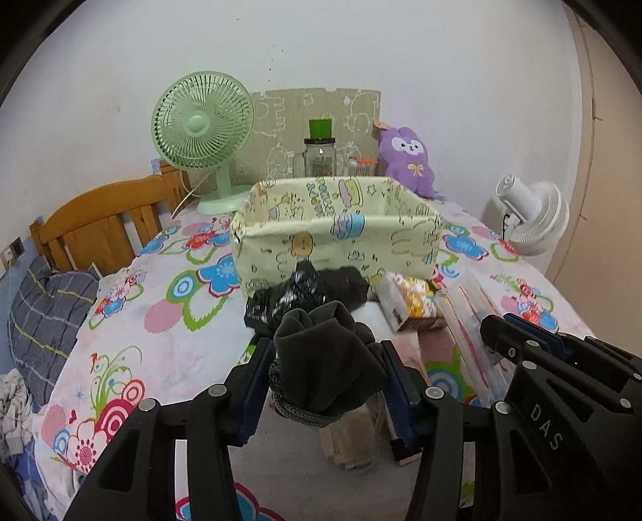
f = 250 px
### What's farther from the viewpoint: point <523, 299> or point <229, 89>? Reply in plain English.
Looks like point <229, 89>.

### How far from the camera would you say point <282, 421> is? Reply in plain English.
Depth: 6.2 inches.

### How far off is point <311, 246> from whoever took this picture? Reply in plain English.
About 8.2 inches from the camera.

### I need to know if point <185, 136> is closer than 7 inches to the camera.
nope

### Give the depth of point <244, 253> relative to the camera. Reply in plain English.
Point <244, 253> sits about 7.8 inches away.

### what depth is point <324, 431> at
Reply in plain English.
Depth: 5.9 inches.

